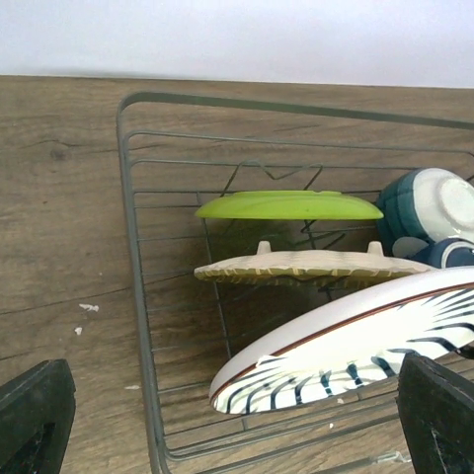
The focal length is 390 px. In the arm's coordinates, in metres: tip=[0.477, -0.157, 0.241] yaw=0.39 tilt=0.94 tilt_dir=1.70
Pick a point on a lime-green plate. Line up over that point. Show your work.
Lime-green plate: pixel (250, 204)
Spot straight below the gripper: (134, 416)
Offset right in the image ≈ 0.050 m
Offset up in the image ≈ 0.127 m
Image right, in the arm's axes = (cos(yaw), sin(yaw)) = (cos(0.39), sin(0.39)) = (0.925, 0.380)
Image up, in the arm's axes = (-sin(yaw), cos(yaw)) = (-0.380, 0.925)
Move = offset right × image right + offset up × image up = 0.050 × (0.925, 0.380) + 0.127 × (-0.380, 0.925) = (-0.002, 0.136) m
Target = tip + move = (0.477, -0.157) + (-0.002, 0.136) = (0.475, -0.021) m
Distance to move = √((-0.002)² + 0.136²) = 0.136 m
Lined up before the move (within 0.02 m)? 0.136 ≥ 0.02, so no
